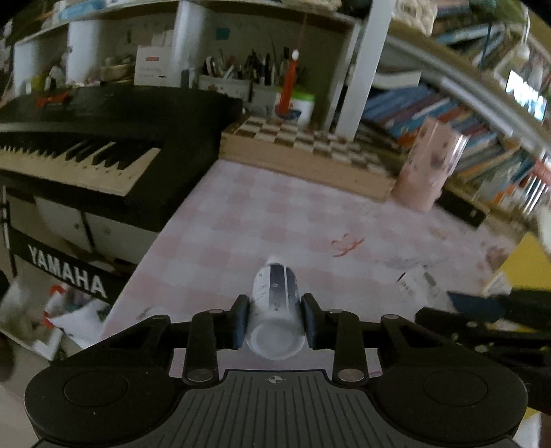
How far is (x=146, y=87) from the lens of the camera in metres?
0.474

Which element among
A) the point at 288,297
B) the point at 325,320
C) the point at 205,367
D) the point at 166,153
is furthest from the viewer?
the point at 166,153

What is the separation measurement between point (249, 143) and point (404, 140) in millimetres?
403

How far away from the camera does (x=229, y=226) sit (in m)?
0.280

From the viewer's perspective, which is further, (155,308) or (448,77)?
(448,77)

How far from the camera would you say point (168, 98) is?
1.448 ft

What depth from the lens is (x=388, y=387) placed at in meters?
0.052

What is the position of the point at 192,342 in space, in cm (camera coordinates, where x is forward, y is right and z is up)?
(7.6, -2.8, -3.4)

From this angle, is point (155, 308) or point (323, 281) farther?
point (323, 281)

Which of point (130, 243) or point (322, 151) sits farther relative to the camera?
point (130, 243)

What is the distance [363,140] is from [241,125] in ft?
0.891

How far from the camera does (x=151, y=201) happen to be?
0.889ft

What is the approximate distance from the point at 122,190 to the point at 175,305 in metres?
0.173

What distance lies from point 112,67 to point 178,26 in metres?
0.293

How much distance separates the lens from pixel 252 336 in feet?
0.397

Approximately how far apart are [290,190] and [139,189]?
0.206m

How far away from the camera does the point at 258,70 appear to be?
56.3 cm

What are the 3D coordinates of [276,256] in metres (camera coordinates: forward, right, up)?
(0.261, -0.001, -0.019)

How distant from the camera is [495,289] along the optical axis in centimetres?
25.8

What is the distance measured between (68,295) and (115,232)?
0.305 meters

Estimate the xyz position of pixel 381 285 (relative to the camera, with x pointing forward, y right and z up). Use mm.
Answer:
(262, 114, -52)

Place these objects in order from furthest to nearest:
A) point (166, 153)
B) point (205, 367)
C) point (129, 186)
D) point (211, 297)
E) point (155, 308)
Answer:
point (166, 153) > point (129, 186) > point (211, 297) > point (155, 308) > point (205, 367)

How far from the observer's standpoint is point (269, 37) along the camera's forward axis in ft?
1.920
